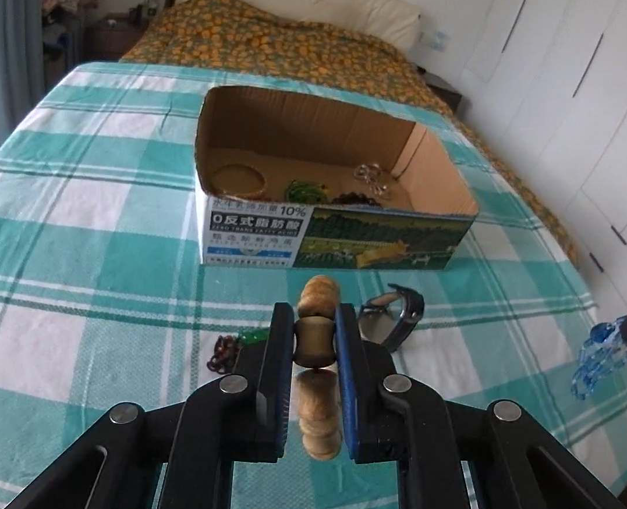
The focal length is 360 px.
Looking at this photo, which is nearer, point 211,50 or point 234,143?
point 234,143

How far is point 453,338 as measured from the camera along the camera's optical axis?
0.338m

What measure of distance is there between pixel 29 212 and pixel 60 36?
6.477ft

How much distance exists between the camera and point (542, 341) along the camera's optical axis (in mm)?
365

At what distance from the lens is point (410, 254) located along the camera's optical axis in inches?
14.48

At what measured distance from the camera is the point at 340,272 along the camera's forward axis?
1.179 ft

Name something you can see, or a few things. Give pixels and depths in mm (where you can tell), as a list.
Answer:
- open cardboard box (332, 239): 324 mm
- wooden bead bracelet (315, 344)

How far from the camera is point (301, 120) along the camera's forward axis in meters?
0.437

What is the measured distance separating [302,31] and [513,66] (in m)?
1.564

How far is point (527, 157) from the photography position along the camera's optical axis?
2058mm

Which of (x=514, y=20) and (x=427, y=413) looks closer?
(x=427, y=413)

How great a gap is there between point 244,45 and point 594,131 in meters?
2.078

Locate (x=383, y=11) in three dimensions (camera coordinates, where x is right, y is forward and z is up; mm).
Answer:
(490, 2015, 1647)

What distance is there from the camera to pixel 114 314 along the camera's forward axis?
25.4 cm

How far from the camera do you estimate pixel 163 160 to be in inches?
15.85

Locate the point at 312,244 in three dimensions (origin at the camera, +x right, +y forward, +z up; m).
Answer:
(-0.001, 0.324, 0.009)

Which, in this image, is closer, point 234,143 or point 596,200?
point 234,143

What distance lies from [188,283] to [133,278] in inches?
1.95
